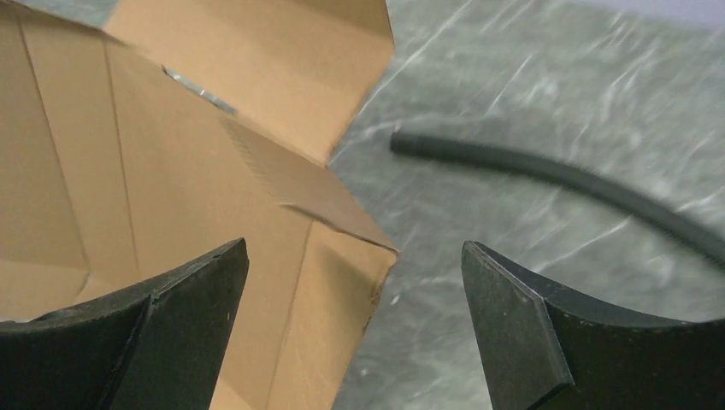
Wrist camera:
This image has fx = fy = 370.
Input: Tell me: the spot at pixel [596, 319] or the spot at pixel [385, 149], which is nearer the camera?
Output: The spot at pixel [596, 319]
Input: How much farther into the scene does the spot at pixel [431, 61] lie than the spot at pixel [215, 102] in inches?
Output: About 9.7 inches
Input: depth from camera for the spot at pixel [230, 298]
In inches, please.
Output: About 5.1 inches
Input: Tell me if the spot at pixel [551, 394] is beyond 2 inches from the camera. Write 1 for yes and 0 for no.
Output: 1
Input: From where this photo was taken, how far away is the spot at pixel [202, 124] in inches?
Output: About 8.1 inches
